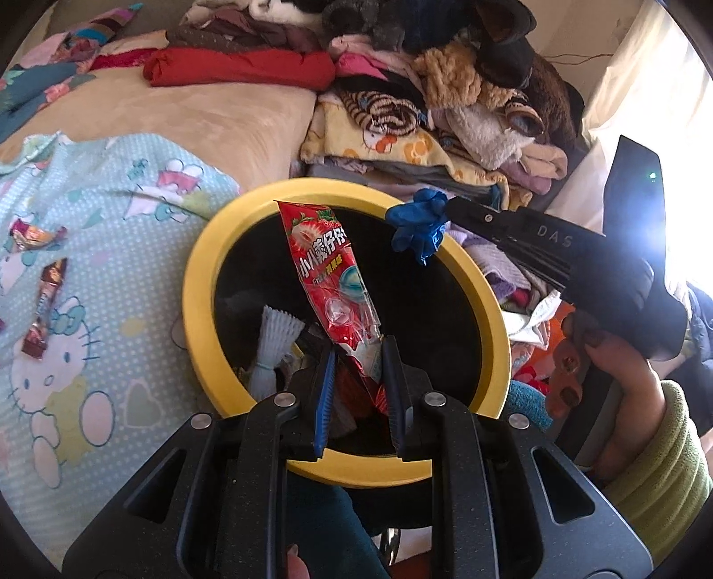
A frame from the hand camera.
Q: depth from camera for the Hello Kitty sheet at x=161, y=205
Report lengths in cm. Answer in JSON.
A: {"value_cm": 19.9}
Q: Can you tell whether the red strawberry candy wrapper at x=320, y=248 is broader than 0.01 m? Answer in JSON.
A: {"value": true}
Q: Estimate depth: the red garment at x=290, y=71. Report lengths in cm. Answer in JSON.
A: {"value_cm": 53.9}
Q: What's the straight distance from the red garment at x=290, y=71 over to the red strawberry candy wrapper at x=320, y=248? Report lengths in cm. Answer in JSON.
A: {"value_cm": 69.4}
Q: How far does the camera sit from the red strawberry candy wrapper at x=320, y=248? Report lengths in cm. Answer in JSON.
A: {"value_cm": 12.1}
